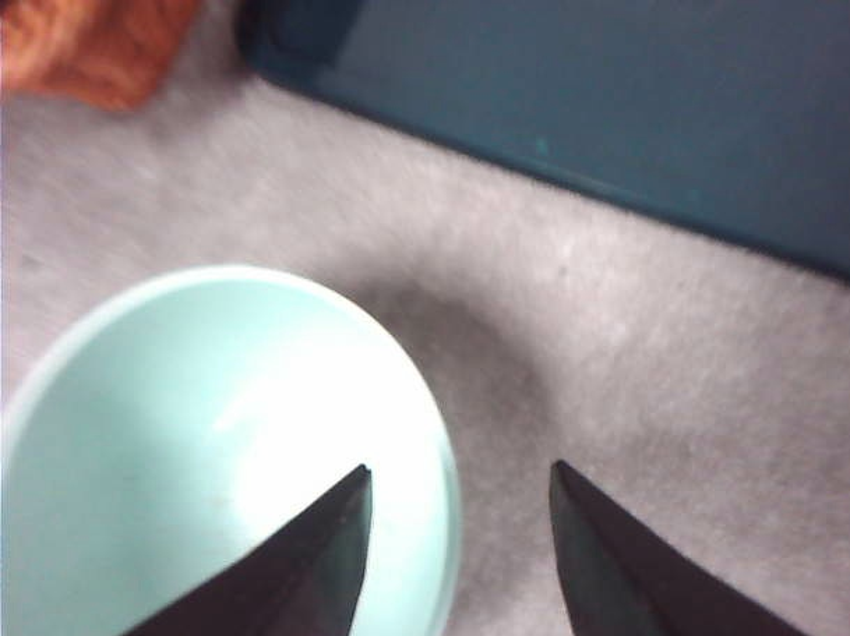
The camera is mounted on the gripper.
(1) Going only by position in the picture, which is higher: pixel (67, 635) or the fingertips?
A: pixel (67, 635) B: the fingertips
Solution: B: the fingertips
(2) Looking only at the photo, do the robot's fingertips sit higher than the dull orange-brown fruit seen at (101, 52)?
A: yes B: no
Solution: B: no
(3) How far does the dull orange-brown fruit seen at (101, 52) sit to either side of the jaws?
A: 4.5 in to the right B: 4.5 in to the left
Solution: B: 4.5 in to the left
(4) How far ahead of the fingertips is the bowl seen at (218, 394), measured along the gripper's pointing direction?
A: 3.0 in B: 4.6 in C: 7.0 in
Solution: A: 3.0 in
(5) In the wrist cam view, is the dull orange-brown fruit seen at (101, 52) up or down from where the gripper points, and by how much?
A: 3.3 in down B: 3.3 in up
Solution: B: 3.3 in up
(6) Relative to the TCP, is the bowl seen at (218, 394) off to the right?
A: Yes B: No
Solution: B: No
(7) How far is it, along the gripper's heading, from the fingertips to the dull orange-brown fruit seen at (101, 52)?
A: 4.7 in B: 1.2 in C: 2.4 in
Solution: A: 4.7 in
